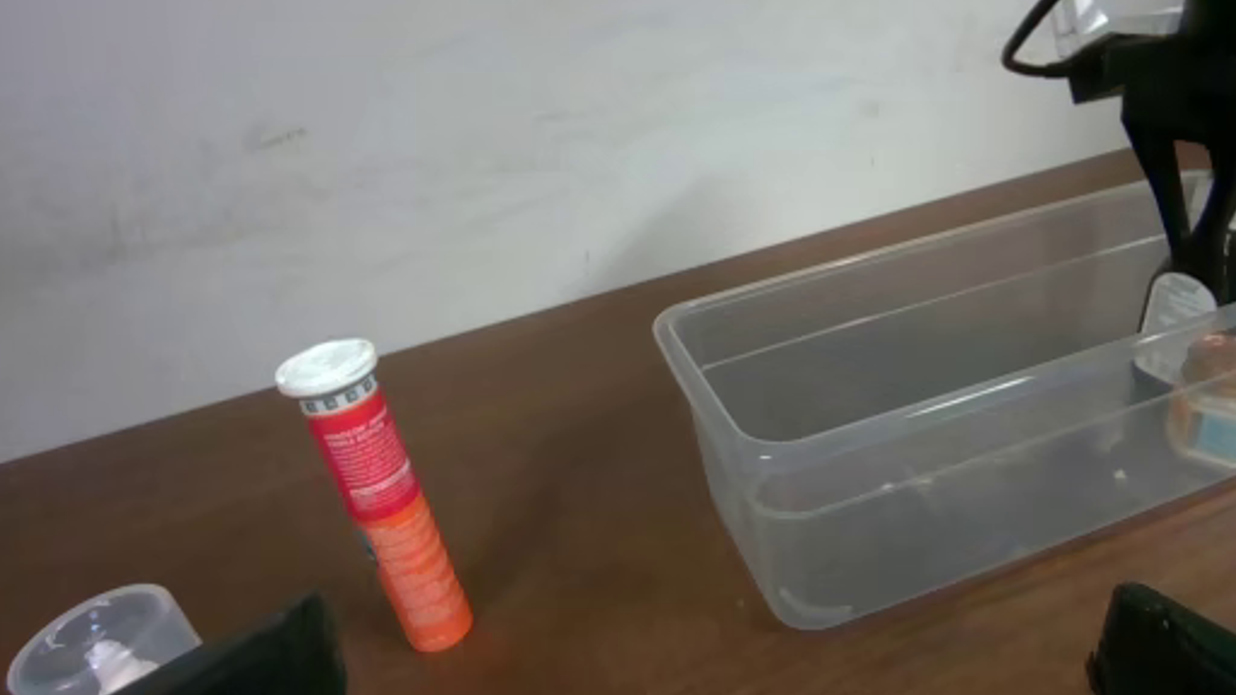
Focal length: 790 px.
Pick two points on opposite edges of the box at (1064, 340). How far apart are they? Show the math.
True size ≈ 15.7 cm
Edges: (1022, 213), (1123, 518)
Size in the image = √((1123 − 1022)² + (518 − 213)²) = 321 px
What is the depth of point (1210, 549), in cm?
32.2
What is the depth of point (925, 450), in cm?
28.3
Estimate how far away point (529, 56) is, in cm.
57.2
